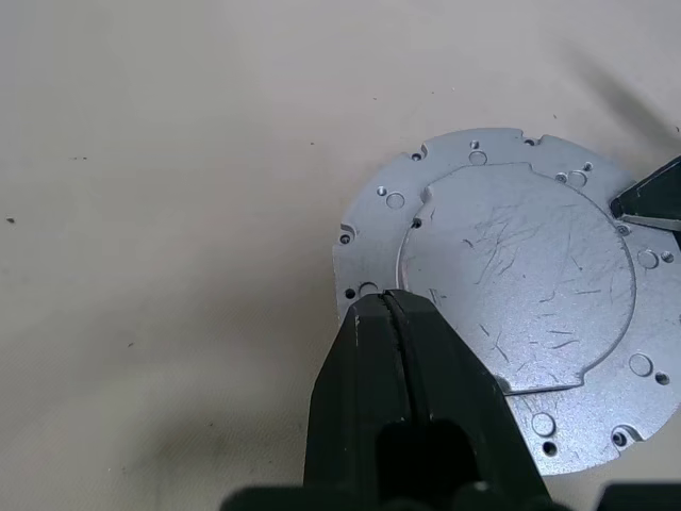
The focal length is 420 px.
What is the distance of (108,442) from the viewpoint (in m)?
0.105

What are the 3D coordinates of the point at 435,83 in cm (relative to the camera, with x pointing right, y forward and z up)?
(4.1, 18.7, 7.8)

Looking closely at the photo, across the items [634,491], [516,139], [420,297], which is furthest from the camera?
[516,139]

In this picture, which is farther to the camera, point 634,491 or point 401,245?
point 401,245

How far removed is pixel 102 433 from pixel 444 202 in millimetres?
110

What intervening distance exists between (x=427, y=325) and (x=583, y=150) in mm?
105

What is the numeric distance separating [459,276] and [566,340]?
0.031 metres

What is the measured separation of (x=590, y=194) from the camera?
0.130m

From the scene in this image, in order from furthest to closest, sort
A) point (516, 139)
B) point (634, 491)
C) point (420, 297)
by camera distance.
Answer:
point (516, 139) → point (420, 297) → point (634, 491)

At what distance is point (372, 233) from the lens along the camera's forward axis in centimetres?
12.2

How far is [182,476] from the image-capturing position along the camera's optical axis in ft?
0.346

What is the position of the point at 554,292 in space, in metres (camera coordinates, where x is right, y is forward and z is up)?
(0.057, 0.113, -0.009)

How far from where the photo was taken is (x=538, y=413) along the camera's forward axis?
10.1 cm

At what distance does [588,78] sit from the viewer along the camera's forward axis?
209mm

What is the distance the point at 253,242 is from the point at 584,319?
0.321ft

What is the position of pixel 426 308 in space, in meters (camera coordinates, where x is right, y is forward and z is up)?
(0.016, 0.083, -0.010)

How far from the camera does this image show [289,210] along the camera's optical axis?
0.475 ft

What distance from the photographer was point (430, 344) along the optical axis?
0.069 metres

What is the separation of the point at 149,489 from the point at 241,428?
0.025 m

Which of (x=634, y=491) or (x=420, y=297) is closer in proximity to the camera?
(x=634, y=491)

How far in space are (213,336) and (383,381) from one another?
7.2 centimetres

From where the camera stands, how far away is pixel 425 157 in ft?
0.448

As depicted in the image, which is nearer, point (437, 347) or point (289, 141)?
point (437, 347)
